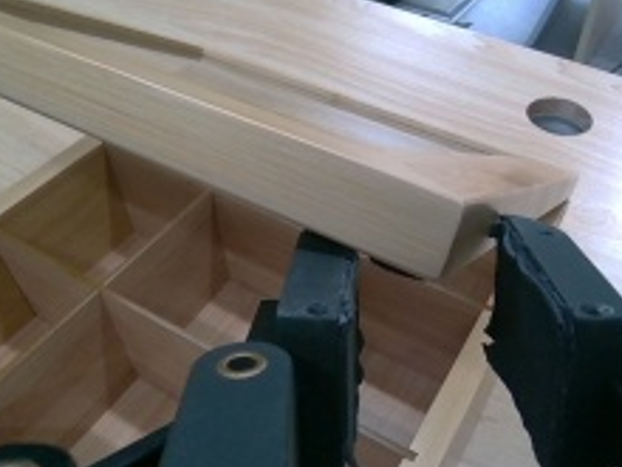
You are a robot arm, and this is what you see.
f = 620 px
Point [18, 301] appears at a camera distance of 31.4 centimetres.
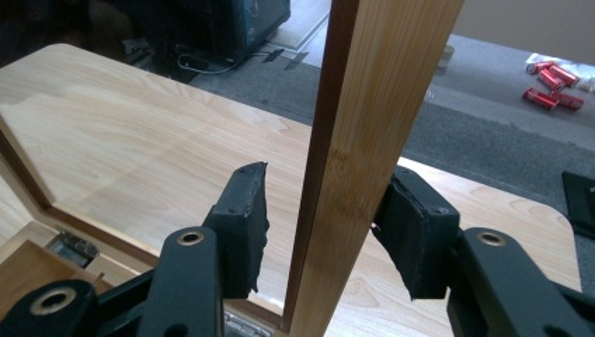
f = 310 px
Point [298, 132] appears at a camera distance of 40.5 centimetres.
